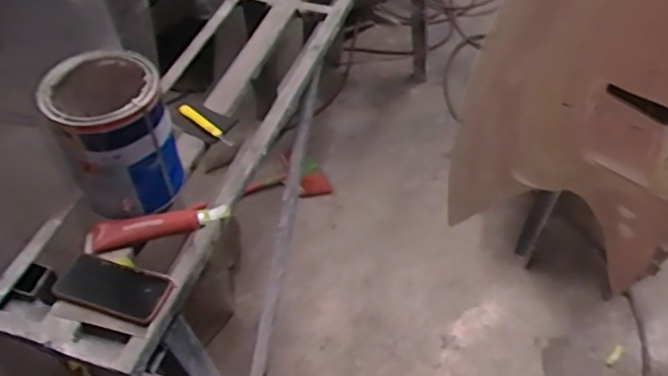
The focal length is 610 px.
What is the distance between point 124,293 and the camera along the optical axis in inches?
36.01

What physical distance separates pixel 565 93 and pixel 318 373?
140.3cm

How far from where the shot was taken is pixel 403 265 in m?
1.970

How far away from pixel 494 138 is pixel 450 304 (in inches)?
54.25

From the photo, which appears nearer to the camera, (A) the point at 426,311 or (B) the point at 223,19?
(B) the point at 223,19

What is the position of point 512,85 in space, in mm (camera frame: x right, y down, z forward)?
(135, -78, 462)

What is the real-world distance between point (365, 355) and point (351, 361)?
1.79 inches

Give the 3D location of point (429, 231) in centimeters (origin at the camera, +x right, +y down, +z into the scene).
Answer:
(31.6, 14.3, 202.5)

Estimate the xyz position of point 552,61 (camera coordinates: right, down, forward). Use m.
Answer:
(0.162, -0.094, 0.455)

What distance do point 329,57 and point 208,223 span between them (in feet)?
6.785

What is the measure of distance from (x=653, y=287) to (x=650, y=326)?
146 mm

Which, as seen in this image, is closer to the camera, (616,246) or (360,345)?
(616,246)

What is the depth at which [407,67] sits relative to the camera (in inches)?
102.19

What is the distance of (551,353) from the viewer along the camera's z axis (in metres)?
1.675

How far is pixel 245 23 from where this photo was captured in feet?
4.805

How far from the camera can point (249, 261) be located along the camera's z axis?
1.989 m

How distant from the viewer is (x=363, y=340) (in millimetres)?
1779

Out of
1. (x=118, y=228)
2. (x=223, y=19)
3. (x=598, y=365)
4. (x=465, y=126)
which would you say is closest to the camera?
(x=465, y=126)

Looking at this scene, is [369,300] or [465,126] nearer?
[465,126]

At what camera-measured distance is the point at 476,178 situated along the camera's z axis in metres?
0.576

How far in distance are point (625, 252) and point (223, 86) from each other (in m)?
0.781

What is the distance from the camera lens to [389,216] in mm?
2117

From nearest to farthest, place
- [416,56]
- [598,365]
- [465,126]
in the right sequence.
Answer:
[465,126], [598,365], [416,56]
